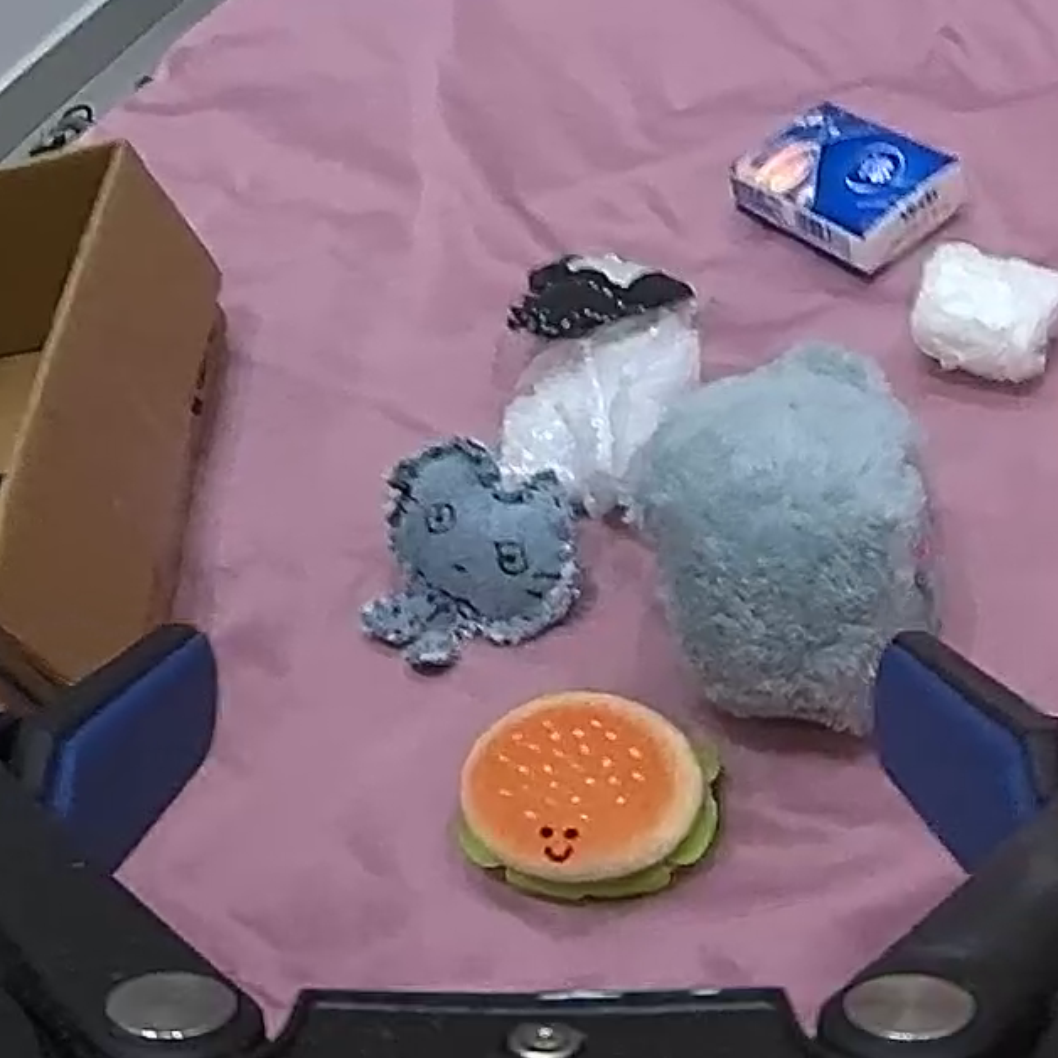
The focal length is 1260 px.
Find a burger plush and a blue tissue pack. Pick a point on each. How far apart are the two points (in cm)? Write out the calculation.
Burger plush: pixel (588, 799), depth ≈ 28.6 cm
Blue tissue pack: pixel (849, 184), depth ≈ 42.4 cm
Difference across the image ≈ 18.9 cm
Depth difference = 42.4 - 28.6 = 13.8 cm
Distance = sqrt(difference across the image^2 + depth difference^2) = sqrt(18.9^2 + 13.8^2) = 23.4 cm
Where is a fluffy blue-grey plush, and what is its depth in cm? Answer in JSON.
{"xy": [787, 563], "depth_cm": 27.1}
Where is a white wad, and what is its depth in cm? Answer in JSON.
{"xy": [993, 310], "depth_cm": 35.5}
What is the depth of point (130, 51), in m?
1.675
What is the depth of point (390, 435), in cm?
42.6
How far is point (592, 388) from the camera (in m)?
0.380
